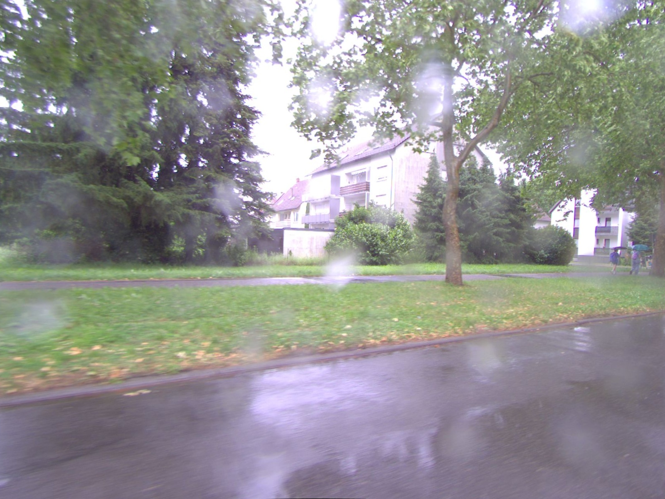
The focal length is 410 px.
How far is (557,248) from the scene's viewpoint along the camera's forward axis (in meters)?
40.1

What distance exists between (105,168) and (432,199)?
80.8 ft

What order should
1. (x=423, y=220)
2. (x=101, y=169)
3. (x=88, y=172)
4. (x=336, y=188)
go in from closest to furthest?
(x=88, y=172)
(x=101, y=169)
(x=423, y=220)
(x=336, y=188)

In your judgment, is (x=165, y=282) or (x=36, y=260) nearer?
(x=165, y=282)

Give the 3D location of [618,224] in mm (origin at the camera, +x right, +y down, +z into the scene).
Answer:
(37685, -3118, 55137)

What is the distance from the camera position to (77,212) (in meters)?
17.6

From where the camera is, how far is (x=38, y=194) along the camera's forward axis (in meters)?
14.9

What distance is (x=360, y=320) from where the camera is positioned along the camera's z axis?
728 cm

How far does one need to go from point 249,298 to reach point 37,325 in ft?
12.1

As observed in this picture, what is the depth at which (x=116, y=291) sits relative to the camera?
8538 millimetres

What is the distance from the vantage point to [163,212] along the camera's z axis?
59.6ft

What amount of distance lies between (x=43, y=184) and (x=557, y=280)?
64.8ft

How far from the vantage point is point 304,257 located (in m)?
27.3

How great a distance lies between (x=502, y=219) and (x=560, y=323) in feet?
102

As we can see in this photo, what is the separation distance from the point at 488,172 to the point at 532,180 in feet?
51.8

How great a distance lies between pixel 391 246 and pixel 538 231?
19797 mm

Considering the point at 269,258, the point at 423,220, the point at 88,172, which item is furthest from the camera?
the point at 423,220

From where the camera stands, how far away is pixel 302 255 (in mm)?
28015

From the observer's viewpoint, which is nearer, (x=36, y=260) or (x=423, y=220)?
(x=36, y=260)

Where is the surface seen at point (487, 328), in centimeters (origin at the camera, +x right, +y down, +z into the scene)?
(293, 143, 782)

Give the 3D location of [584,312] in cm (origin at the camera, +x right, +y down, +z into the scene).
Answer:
(597, 142, 987)

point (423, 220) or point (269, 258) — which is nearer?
point (269, 258)

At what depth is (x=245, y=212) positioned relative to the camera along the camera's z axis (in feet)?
77.1
